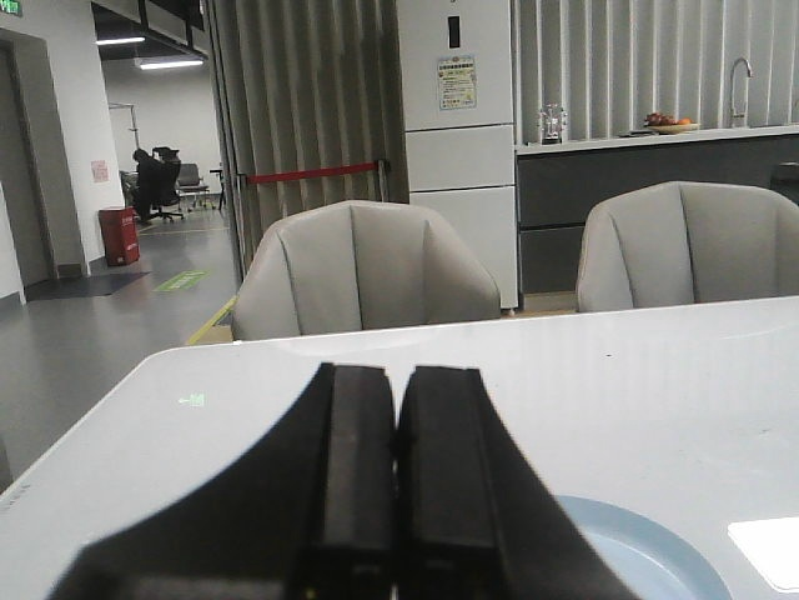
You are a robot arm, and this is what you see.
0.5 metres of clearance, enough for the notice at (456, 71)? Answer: yes
